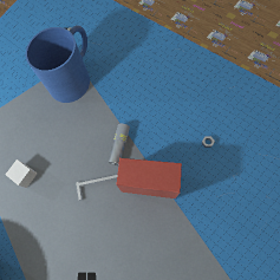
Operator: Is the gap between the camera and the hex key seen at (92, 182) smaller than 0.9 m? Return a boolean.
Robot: true
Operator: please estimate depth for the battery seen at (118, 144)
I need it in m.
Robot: 0.436 m
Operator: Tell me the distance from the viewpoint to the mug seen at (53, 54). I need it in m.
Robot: 0.469 m
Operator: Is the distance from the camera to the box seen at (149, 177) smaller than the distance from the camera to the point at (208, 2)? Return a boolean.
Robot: true
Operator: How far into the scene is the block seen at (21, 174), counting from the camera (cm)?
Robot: 41.0 cm
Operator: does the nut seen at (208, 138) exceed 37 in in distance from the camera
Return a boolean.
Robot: false
